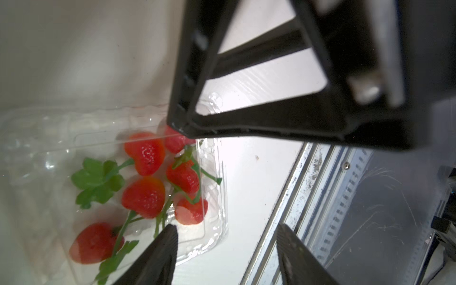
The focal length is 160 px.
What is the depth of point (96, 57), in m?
0.10
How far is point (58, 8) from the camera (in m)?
0.09
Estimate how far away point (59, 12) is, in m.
0.09
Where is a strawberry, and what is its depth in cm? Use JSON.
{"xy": [92, 246], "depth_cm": 10.3}
